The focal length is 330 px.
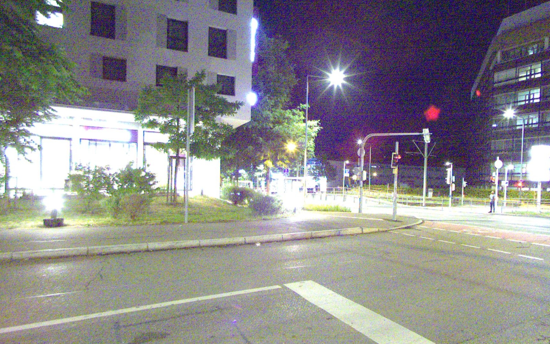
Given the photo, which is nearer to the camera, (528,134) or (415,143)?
(415,143)

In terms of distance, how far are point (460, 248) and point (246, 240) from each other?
5.10 m

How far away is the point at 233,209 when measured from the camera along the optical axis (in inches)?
516

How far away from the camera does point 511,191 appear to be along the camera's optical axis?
4948 centimetres

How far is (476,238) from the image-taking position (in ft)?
30.2

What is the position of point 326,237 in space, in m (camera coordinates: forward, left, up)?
(8.69, -1.38, -1.68)

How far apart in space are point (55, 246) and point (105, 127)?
14632 millimetres

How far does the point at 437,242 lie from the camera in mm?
8377

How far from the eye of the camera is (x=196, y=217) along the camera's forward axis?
1018 cm

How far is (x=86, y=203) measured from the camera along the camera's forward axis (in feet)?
36.6

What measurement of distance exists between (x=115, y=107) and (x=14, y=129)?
25.6ft

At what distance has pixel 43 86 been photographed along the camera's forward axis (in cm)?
878

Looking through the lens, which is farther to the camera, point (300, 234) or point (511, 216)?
point (511, 216)

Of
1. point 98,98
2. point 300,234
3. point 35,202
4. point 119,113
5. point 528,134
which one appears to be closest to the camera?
point 300,234

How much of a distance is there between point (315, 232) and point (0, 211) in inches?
350

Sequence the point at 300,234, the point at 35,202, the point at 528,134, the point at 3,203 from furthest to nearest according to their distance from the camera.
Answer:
1. the point at 528,134
2. the point at 35,202
3. the point at 3,203
4. the point at 300,234

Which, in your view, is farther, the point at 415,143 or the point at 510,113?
the point at 510,113

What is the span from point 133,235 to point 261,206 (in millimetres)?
5486

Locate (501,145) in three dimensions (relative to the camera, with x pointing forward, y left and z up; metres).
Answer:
(56.16, -39.26, 4.43)

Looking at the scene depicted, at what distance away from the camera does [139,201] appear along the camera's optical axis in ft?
31.4

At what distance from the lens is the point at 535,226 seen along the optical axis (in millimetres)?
12903

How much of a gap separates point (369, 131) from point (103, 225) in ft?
59.3

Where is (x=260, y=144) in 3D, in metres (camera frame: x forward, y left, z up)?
(30.88, 1.32, 2.41)
